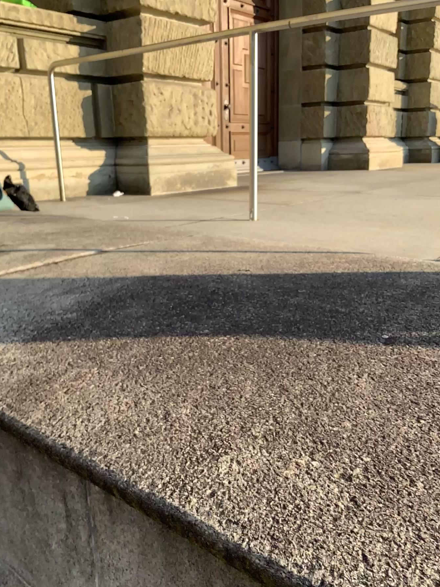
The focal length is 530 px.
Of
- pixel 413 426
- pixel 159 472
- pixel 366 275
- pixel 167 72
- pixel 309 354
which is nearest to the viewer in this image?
pixel 159 472

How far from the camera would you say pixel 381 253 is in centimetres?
201

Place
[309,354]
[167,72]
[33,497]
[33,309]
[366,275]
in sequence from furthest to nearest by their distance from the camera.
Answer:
[167,72] → [366,275] → [33,309] → [33,497] → [309,354]

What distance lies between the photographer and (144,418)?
78 cm

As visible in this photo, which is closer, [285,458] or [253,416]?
[285,458]

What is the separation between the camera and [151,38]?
178 inches

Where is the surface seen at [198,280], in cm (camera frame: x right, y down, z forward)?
(-6, -4, 150)

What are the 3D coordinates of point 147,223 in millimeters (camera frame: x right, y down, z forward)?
(-371, -356, 2687)

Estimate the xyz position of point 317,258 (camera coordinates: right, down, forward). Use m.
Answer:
(0.34, -0.12, 1.83)

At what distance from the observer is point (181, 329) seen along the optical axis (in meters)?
1.11

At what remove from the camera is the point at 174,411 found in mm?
793

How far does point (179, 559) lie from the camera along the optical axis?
82 centimetres

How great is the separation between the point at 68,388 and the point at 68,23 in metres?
4.22

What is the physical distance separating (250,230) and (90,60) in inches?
115

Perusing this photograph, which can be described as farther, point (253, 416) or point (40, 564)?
point (40, 564)

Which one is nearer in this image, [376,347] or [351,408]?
[351,408]

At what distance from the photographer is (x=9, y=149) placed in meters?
3.99

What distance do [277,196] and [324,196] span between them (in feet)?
1.07

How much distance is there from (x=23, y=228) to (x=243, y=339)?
5.90 ft

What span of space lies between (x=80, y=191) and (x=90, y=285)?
320 centimetres

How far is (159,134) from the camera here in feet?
15.4

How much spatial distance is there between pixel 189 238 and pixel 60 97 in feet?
8.96

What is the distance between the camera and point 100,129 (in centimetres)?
468
